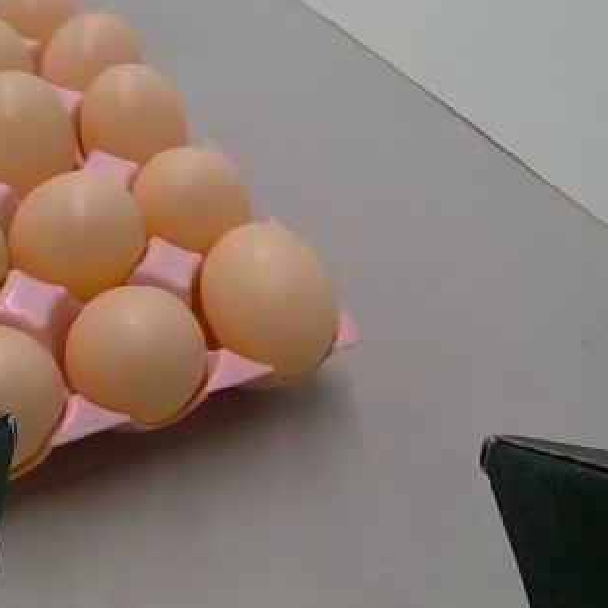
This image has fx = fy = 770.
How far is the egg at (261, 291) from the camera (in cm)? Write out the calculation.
Real size ≈ 4.4 cm
Edges: (206, 261), (334, 331)
Apparent size = √((334 − 206)² + (331 − 261)²) = 146 px
Distance from the camera = focal length × real size ÷ apparent size = 770 × 4.4 ÷ 146 = 23.2 cm
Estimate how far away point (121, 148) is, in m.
0.27
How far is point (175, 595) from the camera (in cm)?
19.5
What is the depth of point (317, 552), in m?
0.20
